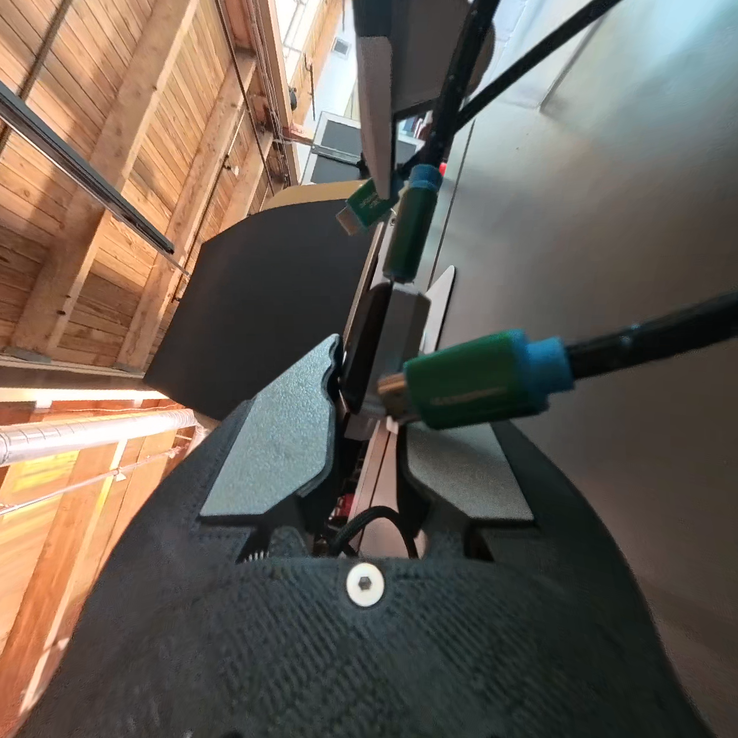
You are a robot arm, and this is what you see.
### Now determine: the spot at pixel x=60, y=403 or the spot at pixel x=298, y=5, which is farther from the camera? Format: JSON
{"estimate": "spot at pixel x=298, y=5"}

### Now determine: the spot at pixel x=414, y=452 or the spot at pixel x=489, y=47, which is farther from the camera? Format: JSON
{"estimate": "spot at pixel x=489, y=47"}

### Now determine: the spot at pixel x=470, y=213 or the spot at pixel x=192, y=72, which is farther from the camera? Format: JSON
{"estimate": "spot at pixel x=192, y=72"}

